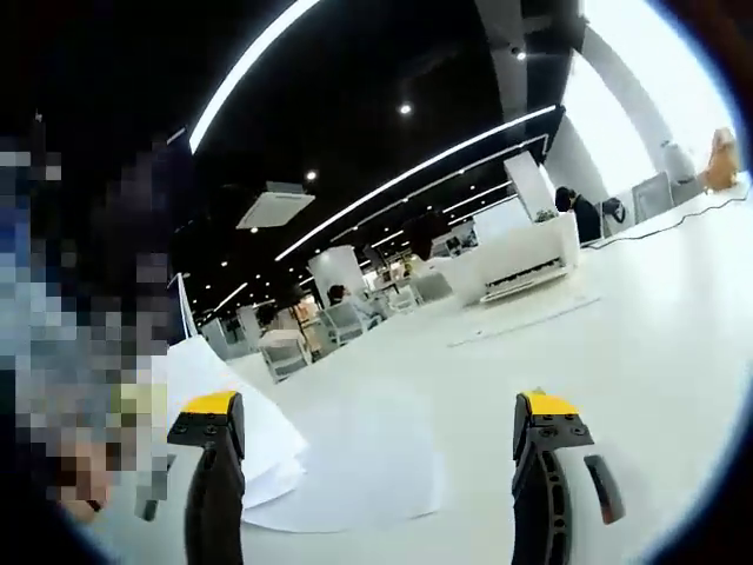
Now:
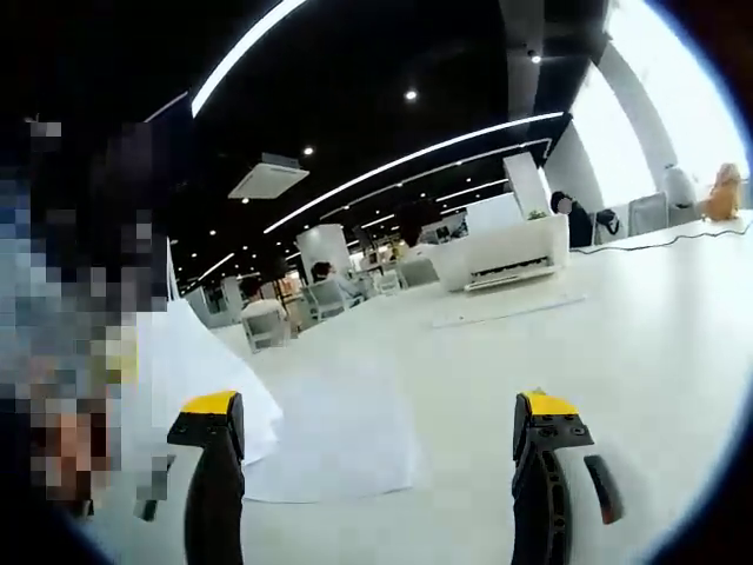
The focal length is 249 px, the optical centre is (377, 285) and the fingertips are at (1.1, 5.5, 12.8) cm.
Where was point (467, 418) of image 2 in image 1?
[490, 437]
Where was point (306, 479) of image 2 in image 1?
[334, 509]
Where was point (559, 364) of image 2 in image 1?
[578, 371]
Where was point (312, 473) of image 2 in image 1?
[339, 502]
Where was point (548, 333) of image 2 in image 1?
[566, 339]
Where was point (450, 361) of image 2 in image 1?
[471, 379]
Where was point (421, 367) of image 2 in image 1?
[443, 388]
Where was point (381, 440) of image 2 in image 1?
[406, 466]
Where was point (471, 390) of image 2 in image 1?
[493, 407]
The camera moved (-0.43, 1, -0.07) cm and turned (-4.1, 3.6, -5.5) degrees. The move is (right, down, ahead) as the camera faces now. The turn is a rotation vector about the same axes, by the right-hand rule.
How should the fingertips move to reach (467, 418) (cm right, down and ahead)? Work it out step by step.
Match in image 1: (490, 437)
Lens distortion: too large to triangulate
Depth ≈ 16.5 cm
Right of the camera ≈ 7.0 cm
Down from the camera ≈ 10.4 cm
From the fingertips = (right, down, depth) - fingertips = (7.0, 10.4, 16.5) - (1.1, 5.5, 12.8) = (5.9, 4.9, 3.7) cm
Between the fingers? no
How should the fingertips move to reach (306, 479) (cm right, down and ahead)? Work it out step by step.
Match in image 1: (334, 509)
Lens distortion: too large to triangulate
Depth ≈ 13.2 cm
Right of the camera ≈ -5.1 cm
Down from the camera ≈ 13.9 cm
From the fingertips = (right, down, depth) - fingertips = (-5.1, 13.9, 13.2) - (1.1, 5.5, 12.8) = (-6.2, 8.4, 0.4) cm
Between the fingers? no
